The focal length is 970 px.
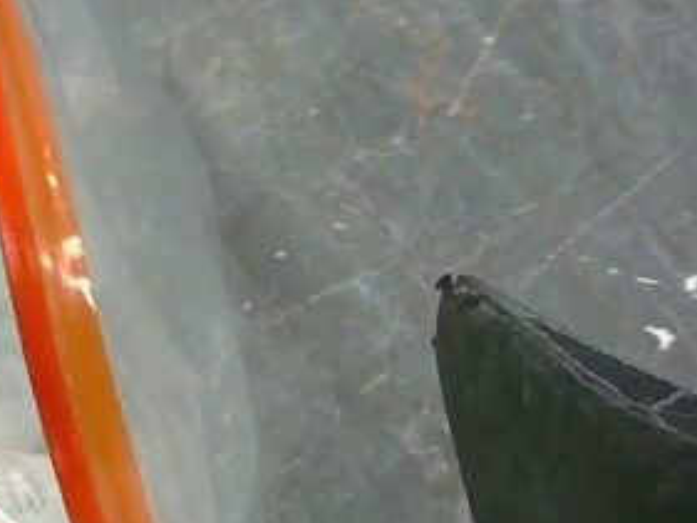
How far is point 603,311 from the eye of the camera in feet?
1.360

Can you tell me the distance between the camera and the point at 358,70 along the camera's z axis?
0.416 m

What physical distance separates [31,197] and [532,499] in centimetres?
8.9

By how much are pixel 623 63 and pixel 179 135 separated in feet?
0.615

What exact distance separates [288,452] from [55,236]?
0.270 m

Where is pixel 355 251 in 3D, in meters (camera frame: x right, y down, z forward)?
(0.002, -0.005, 0.414)

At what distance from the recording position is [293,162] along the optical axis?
41.5cm

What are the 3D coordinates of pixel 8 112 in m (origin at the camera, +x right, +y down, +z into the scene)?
(-0.057, -0.025, 0.156)

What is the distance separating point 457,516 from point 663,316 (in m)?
0.115

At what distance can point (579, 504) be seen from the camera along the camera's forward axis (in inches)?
4.12

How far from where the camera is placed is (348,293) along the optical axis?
0.413m

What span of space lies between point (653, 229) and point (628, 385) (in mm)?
323

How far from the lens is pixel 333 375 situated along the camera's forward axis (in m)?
0.412

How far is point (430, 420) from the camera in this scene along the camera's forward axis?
41.2cm

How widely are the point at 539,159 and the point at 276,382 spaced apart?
0.143m

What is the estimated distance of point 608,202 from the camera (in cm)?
41.6

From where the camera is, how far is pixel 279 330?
41.2 centimetres

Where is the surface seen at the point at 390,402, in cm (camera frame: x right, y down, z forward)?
(1.6, 5.7, 41.2)
